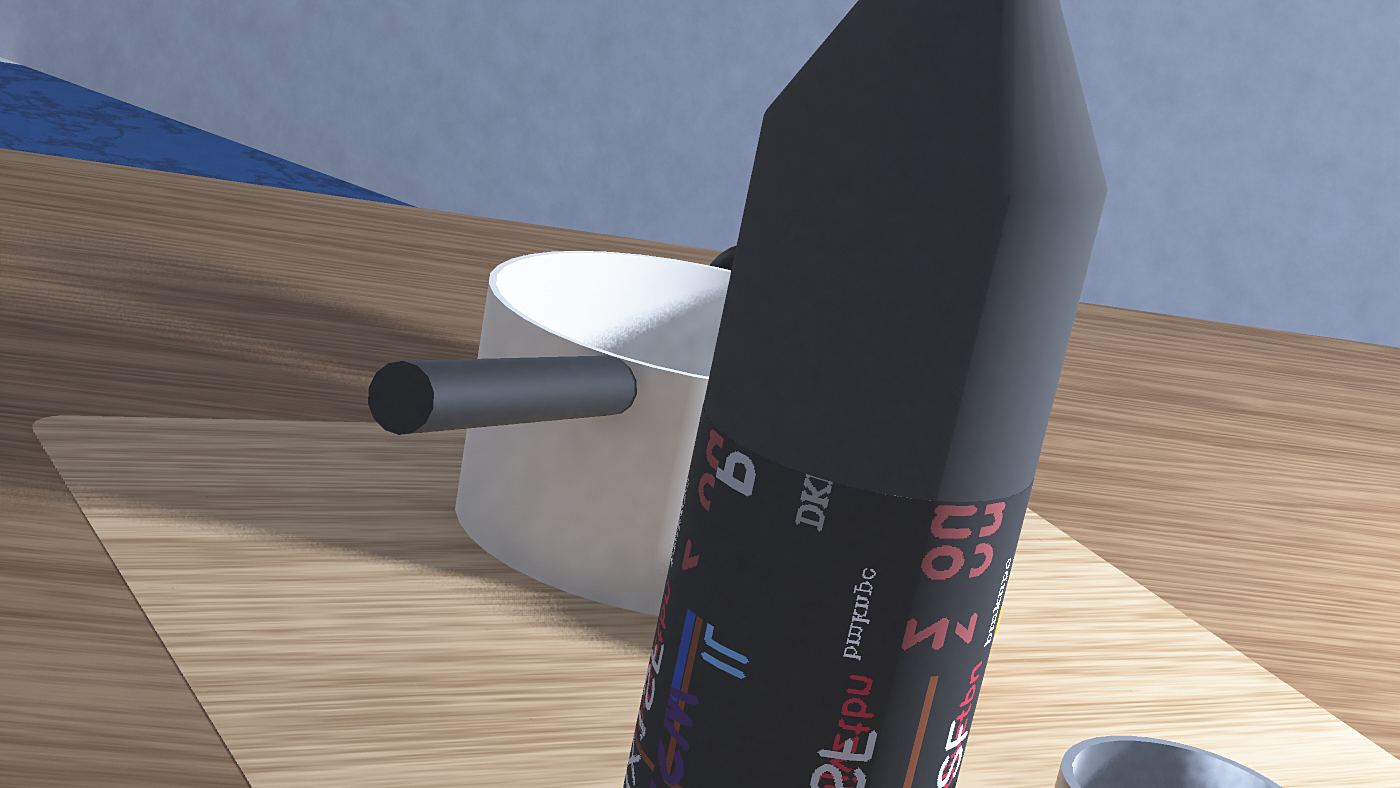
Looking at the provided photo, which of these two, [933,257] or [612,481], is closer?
[933,257]

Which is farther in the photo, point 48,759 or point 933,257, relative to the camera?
point 48,759

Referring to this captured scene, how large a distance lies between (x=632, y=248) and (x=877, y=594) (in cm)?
84.9

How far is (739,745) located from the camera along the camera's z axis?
59.0 cm

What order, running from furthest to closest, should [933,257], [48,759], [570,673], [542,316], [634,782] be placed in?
[542,316] > [570,673] > [48,759] > [634,782] > [933,257]

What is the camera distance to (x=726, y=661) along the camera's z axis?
588 millimetres

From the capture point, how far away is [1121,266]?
3814 mm

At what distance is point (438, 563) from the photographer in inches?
34.47

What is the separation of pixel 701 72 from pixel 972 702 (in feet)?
11.906

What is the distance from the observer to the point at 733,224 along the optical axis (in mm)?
4190

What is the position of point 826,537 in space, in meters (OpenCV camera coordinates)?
(0.031, 0.035, 0.569)

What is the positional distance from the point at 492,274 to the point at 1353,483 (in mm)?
537

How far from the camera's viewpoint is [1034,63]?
21.79 inches

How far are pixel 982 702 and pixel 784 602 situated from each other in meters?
0.294

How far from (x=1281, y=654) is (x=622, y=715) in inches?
12.70

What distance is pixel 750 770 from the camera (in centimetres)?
59.0

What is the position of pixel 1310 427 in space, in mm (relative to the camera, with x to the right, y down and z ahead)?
(347, 19, 1321)

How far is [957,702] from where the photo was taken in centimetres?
59.9

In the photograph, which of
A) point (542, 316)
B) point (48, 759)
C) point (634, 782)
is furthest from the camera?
point (542, 316)

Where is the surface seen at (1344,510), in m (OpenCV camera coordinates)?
(0.326, 0.059, 1.178)

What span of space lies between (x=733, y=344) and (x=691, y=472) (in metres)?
0.041

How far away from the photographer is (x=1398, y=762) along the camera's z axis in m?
0.876
